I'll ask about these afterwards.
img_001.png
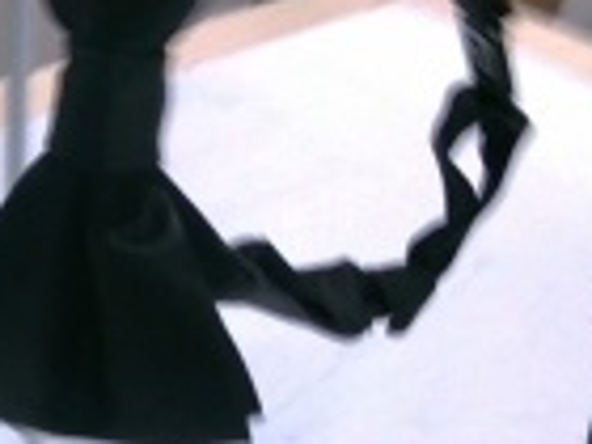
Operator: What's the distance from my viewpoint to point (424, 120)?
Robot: About 509mm.
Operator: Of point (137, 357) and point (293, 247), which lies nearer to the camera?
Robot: The nearer one is point (137, 357).
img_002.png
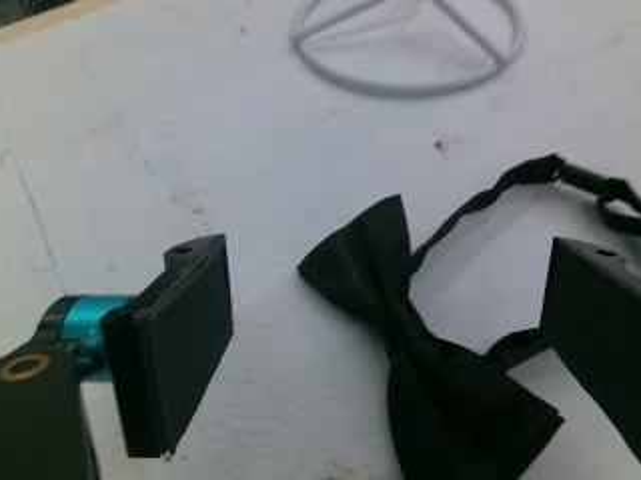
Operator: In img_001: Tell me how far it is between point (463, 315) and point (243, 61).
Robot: Looks like 216mm.
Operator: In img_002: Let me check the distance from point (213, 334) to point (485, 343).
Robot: Approximately 95mm.
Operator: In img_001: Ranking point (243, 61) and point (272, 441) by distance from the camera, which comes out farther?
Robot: Point (243, 61) is further away.
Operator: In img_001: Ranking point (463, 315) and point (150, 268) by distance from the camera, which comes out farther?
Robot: I think point (463, 315).
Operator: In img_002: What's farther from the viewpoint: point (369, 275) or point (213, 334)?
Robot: It would be point (369, 275).
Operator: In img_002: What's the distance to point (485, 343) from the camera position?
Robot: It's 143mm away.
